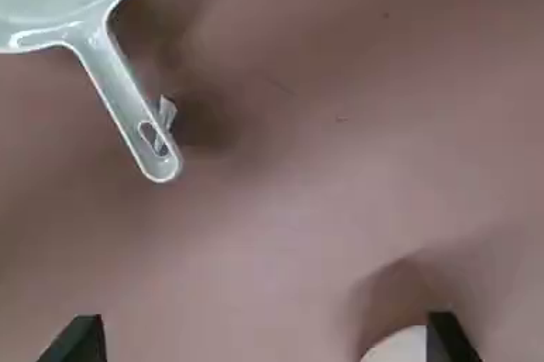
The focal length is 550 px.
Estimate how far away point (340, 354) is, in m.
0.583
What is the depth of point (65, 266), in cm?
53.7
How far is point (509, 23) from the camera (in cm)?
47.6
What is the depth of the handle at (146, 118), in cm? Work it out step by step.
Actual size ~ 13.3 cm
Edge pixels: (93, 27), (178, 173)
Size in the image = sqrt((178 - 93)**2 + (173 - 27)**2) = 169 px
Distance = focal length * actual size / size in the image = 550 * 13.3 / 169 = 43.3 cm
